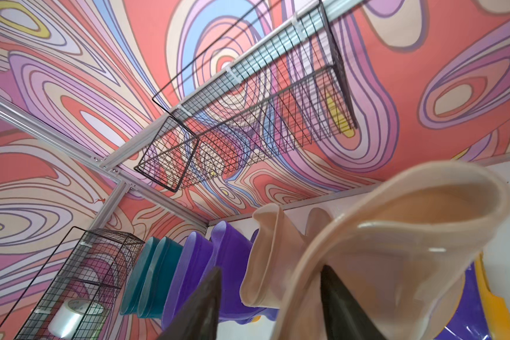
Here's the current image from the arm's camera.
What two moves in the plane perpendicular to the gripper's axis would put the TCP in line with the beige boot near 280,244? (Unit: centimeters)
right 1.3 centimeters / down 17.5 centimeters

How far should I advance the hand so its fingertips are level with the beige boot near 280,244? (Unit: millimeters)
approximately 180 millimeters

